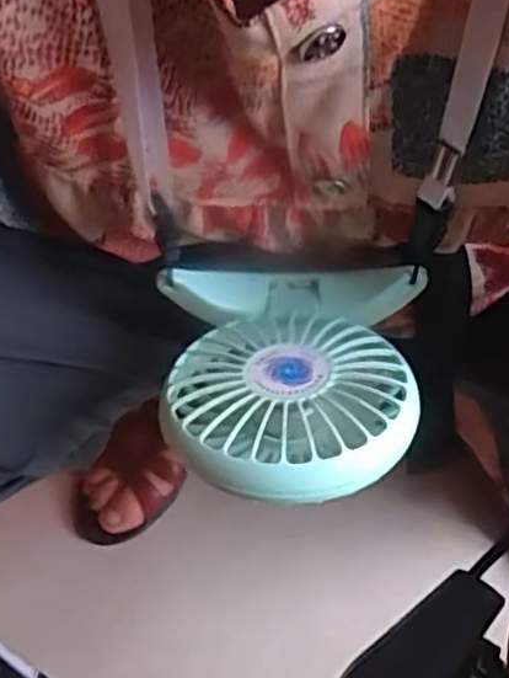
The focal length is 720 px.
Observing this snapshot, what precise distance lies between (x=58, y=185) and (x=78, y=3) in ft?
0.224

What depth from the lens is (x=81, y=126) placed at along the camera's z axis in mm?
211

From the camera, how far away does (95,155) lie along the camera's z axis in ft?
0.728

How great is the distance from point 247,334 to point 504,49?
12.8 centimetres

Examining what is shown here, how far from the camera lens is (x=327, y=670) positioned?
0.513 meters

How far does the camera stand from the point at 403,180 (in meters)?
0.227

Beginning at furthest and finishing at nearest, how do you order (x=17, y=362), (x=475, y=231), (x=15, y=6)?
(x=17, y=362) → (x=475, y=231) → (x=15, y=6)

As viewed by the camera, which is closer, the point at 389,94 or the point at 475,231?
the point at 389,94

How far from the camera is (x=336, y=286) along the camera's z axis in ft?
0.884

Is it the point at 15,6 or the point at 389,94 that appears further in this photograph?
the point at 389,94

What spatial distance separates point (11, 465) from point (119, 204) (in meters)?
0.107

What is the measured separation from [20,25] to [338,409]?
136 mm

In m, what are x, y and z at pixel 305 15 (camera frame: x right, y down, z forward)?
(0.012, -0.073, 0.159)

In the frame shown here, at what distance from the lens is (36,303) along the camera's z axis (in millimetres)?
289

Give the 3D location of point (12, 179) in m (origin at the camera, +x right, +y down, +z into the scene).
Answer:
(-0.084, -0.056, 0.254)

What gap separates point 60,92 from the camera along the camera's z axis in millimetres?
201

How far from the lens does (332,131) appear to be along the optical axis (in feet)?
0.707

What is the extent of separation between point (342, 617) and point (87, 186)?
0.410 m

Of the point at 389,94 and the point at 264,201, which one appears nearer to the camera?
the point at 389,94

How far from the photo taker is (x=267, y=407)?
0.773 ft

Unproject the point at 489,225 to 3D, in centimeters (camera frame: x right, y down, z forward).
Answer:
(7.9, -3.8, 23.6)

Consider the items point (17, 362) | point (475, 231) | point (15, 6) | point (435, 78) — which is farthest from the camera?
point (17, 362)
